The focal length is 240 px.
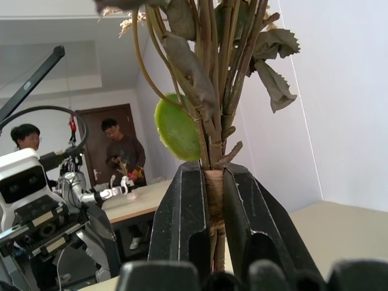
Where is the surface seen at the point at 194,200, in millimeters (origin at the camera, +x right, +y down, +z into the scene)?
(1, 16, 67)

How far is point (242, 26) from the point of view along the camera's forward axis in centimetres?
8.8

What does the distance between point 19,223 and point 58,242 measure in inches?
1.57

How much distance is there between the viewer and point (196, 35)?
8.2 centimetres

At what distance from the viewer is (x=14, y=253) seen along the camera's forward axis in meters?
0.20

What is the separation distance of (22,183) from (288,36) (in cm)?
24.7

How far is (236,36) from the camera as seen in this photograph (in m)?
0.09

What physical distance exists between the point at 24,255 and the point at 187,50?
23.2cm

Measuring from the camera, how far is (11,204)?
0.22 meters

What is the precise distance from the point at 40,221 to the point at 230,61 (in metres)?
0.23

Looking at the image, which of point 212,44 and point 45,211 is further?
point 45,211

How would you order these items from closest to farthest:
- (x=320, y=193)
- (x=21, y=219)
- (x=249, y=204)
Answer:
(x=249, y=204), (x=21, y=219), (x=320, y=193)

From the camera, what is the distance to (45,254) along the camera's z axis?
21.9cm

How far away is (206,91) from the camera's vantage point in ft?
0.27

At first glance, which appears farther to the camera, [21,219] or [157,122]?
[21,219]

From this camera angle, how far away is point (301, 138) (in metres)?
0.84

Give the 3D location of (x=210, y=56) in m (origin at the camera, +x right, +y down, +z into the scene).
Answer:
(0.007, -0.031, 0.084)

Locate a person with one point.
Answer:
[124,151]
